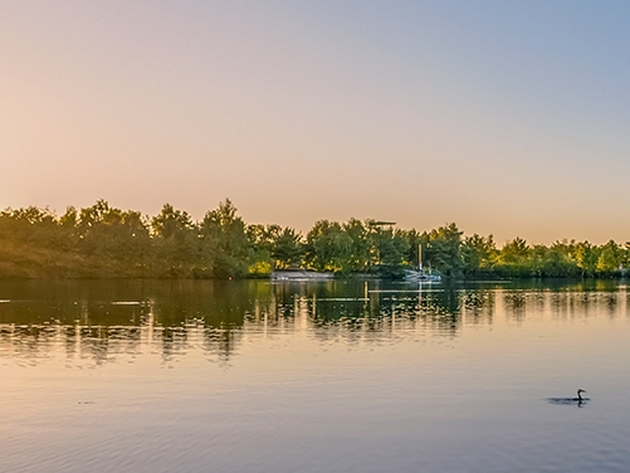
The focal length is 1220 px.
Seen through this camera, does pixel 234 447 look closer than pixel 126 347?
Yes

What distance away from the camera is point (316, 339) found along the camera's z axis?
34.1 meters

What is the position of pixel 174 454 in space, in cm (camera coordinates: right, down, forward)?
(-158, 260, 1530)

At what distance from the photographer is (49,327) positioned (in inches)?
1560

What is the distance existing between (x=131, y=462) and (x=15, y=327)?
25.7 metres

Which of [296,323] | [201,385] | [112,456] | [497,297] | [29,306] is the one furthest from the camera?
[497,297]

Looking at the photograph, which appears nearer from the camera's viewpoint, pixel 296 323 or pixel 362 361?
pixel 362 361

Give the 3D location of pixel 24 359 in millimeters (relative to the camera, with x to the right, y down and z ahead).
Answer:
(-5946, 2616, 28088)

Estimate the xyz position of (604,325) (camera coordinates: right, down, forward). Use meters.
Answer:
(9.74, 3.01, 40.35)

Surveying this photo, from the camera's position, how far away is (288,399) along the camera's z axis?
20.3m

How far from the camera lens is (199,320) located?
4381cm

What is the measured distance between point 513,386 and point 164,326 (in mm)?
20161

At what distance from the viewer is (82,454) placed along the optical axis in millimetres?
15266

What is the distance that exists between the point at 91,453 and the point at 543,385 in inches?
362

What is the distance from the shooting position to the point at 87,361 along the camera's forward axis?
90.0 feet

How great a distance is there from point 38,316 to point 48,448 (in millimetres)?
31825

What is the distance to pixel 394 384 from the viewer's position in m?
22.1

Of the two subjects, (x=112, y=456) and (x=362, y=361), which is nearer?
(x=112, y=456)

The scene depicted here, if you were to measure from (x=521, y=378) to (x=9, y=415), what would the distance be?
923 centimetres

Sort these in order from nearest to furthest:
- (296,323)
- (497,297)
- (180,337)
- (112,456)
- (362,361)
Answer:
(112,456) → (362,361) → (180,337) → (296,323) → (497,297)

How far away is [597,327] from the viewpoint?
3902cm

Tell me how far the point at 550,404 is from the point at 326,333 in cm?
1759

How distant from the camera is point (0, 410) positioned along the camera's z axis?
19211 millimetres
